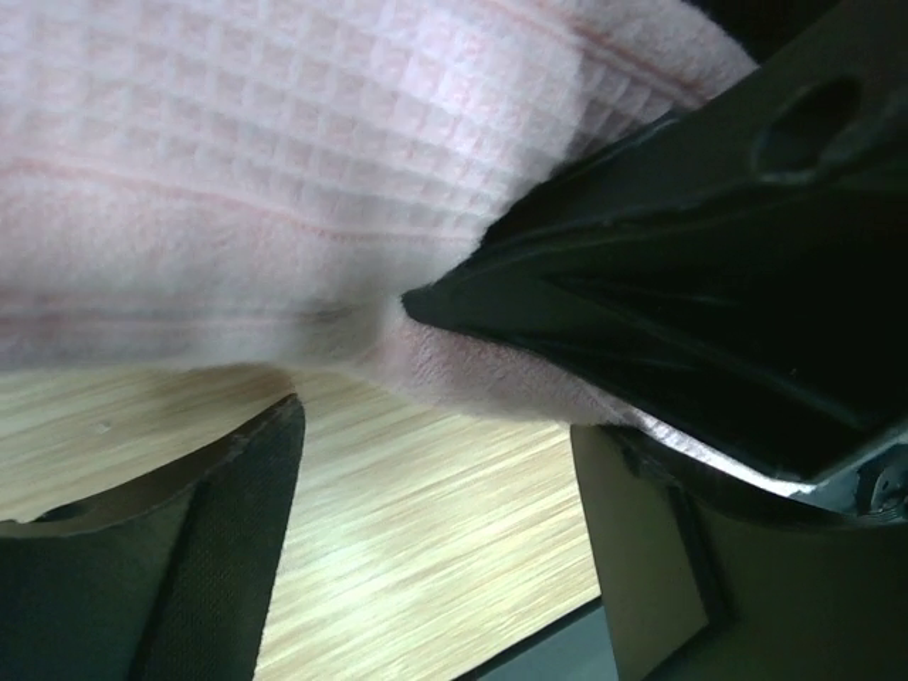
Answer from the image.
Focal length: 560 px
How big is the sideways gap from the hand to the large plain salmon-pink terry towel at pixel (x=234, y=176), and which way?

Best guess: 21 millimeters to the left.

